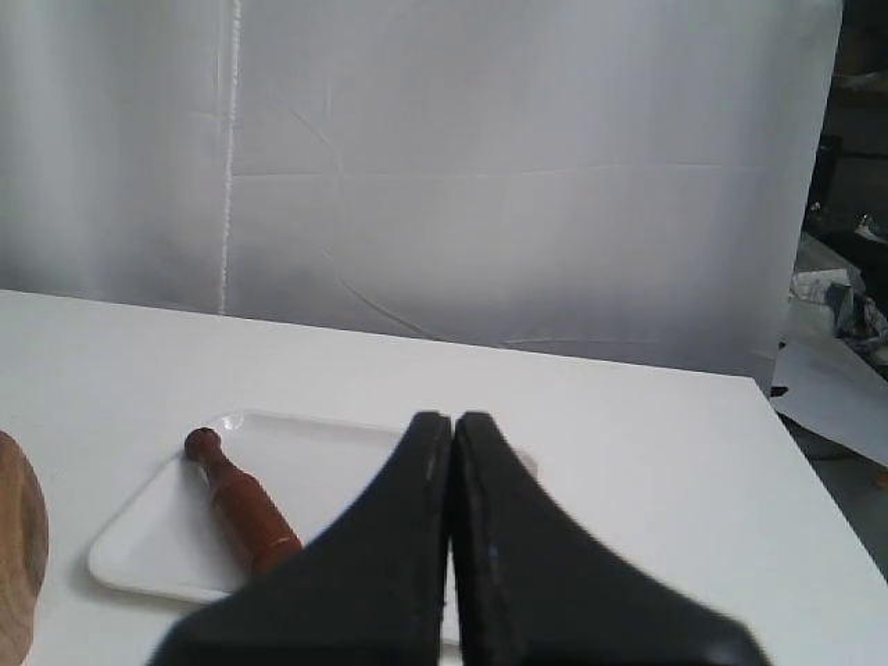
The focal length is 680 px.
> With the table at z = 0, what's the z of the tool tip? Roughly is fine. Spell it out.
two hundred twenty-four millimetres
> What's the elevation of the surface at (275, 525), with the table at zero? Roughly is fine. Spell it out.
twenty-six millimetres
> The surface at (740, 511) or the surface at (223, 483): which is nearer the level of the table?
the surface at (740, 511)
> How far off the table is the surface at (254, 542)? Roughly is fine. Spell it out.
twenty-three millimetres
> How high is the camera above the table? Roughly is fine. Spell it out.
two hundred ninety-seven millimetres
